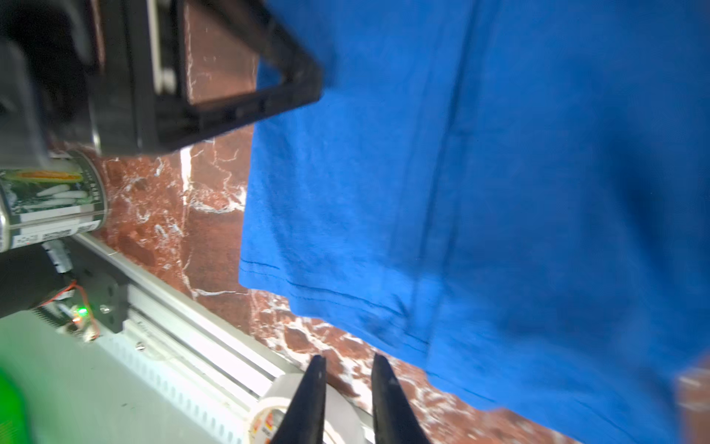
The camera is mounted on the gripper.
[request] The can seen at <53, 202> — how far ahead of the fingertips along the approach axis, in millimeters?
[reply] 128 millimeters forward.
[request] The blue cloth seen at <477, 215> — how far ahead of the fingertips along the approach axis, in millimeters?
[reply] 52 millimeters forward.
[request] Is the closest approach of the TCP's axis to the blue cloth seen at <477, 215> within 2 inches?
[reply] No
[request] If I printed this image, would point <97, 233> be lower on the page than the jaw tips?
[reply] No.
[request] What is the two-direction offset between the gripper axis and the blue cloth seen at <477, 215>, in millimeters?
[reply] Move 67 millimeters to the right and 34 millimeters up.
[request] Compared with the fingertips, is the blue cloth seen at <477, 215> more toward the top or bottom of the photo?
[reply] The blue cloth seen at <477, 215> is closer to the top edge than the fingertips.
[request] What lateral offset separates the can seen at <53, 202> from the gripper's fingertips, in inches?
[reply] Maybe 9.3 inches to the left.
